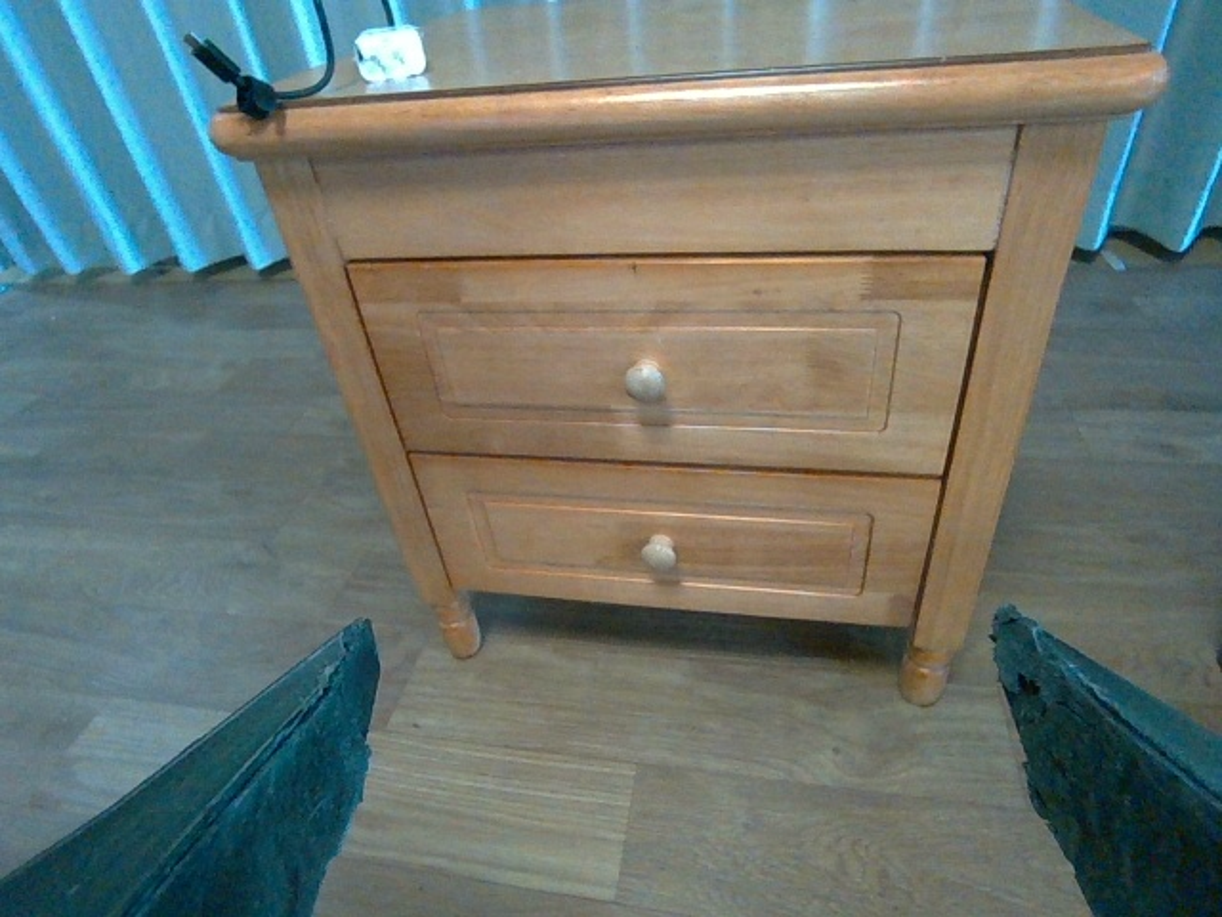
- What distance is the drawer at <701, 539> from the camera at in cm? Return JSON.
- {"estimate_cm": 56.4}
- Roughly how long would you say the drawer at <701, 539> is in cm? Return JSON.
- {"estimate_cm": 37.4}
